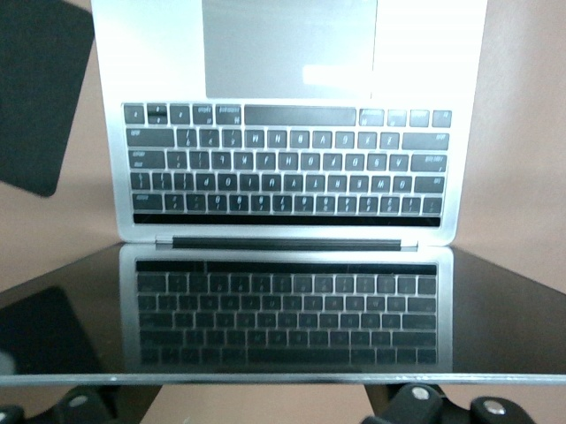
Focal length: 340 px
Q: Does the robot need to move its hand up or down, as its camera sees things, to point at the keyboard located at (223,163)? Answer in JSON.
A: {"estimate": "up"}
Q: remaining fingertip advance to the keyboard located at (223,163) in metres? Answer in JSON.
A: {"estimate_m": 0.134}
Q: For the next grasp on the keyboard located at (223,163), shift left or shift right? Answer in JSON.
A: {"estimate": "left"}
